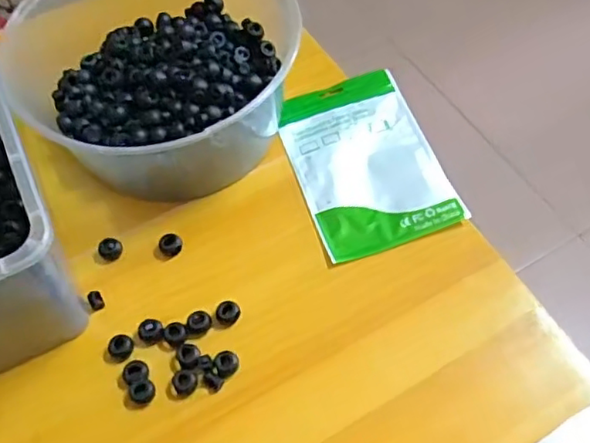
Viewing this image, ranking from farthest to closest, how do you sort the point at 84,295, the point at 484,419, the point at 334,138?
the point at 334,138 > the point at 84,295 > the point at 484,419

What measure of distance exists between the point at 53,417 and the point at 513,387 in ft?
1.070

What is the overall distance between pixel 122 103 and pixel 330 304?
233 mm

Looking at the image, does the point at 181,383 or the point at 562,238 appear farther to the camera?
the point at 562,238

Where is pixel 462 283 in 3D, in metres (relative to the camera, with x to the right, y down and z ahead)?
(0.130, 0.048, 0.448)

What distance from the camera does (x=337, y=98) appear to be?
545 mm

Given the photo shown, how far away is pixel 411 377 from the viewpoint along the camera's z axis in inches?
16.50

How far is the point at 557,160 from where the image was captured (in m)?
1.367

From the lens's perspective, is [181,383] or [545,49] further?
[545,49]

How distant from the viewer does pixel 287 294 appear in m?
0.447

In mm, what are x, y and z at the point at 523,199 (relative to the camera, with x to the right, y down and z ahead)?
(413, -40, 1049)

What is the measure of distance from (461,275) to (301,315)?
128 mm

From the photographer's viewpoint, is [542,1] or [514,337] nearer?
[514,337]

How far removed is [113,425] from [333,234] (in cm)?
21.2

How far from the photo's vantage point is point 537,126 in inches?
54.23

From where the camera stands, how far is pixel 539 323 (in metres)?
0.430

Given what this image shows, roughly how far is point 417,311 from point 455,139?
0.759 meters

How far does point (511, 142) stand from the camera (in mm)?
1419

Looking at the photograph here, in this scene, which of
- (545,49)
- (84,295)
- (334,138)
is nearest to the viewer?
(84,295)

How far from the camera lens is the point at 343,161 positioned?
503 mm

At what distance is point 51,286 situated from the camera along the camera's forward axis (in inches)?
14.83

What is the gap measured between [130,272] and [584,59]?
1.185 meters

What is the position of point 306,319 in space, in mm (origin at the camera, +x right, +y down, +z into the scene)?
(9, 73, 435)
